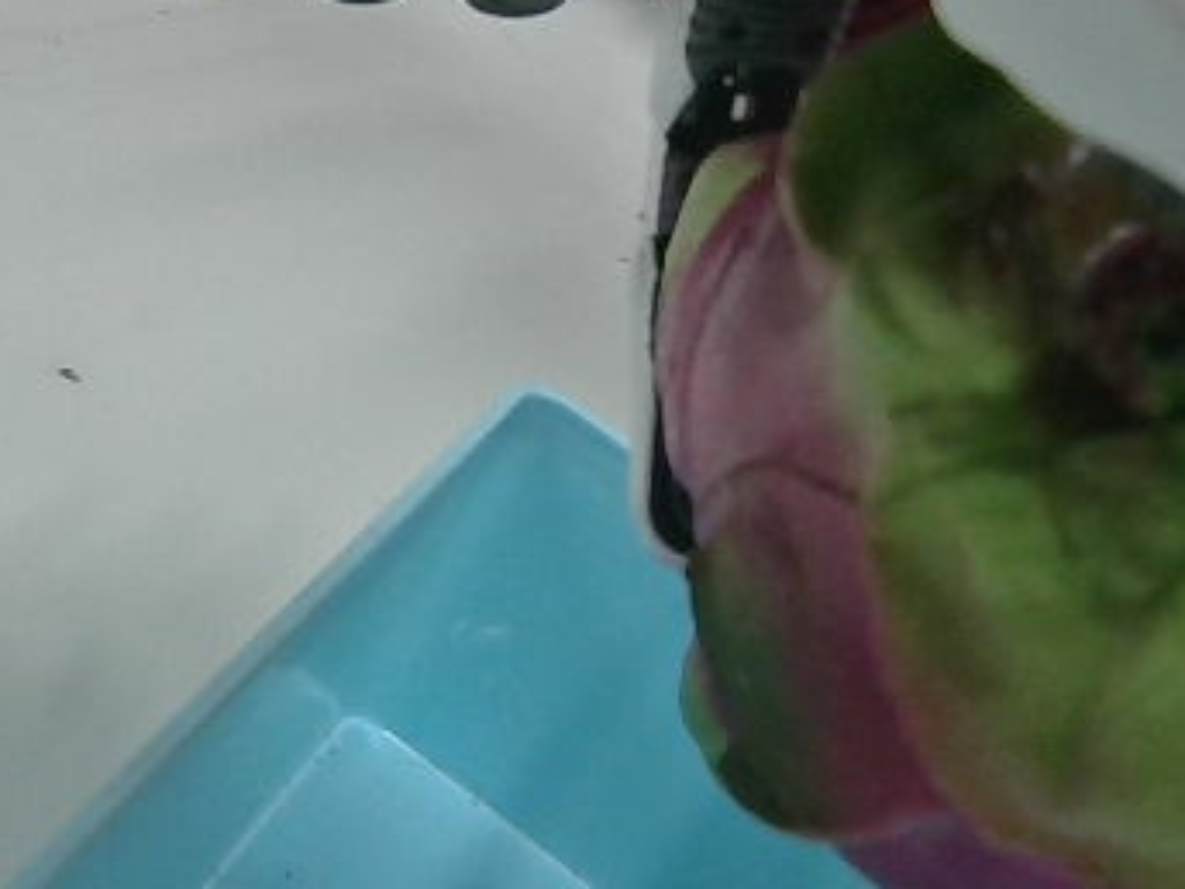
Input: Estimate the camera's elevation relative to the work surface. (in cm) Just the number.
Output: 25.8
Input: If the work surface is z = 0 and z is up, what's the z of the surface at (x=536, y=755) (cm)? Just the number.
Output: 3.2
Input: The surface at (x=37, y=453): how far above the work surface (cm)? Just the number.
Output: 0.0
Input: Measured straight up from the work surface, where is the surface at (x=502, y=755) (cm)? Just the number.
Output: 2.6
